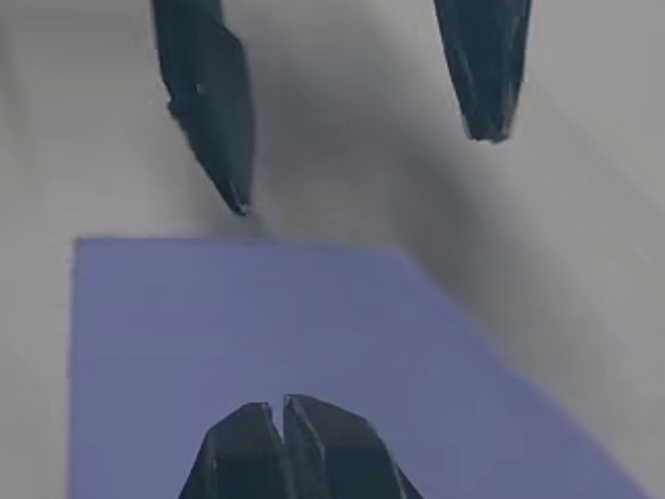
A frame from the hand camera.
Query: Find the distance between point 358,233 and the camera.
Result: 25 centimeters
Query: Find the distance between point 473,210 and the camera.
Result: 26 centimeters
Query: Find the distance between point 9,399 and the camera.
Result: 19 centimeters
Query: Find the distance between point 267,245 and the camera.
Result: 24 centimeters
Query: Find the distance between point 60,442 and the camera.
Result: 19 centimeters
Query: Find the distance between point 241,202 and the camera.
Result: 21 centimeters
